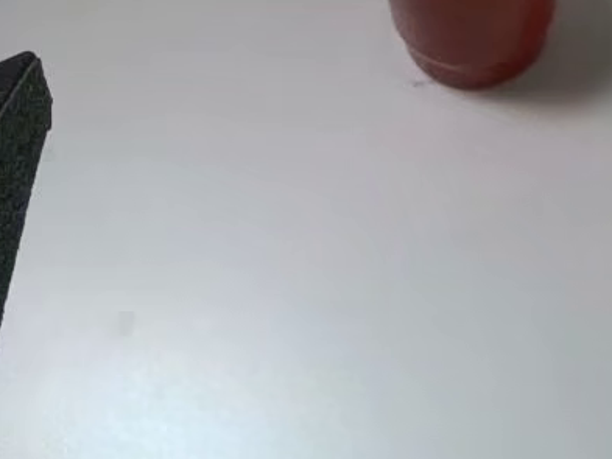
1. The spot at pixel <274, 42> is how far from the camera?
51.2 cm
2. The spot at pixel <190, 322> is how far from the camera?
45.8 cm
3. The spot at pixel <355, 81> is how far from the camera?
49.2 cm
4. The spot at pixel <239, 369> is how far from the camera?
44.5 cm
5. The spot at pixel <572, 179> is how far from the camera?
44.8 cm
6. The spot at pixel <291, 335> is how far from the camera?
44.6 cm
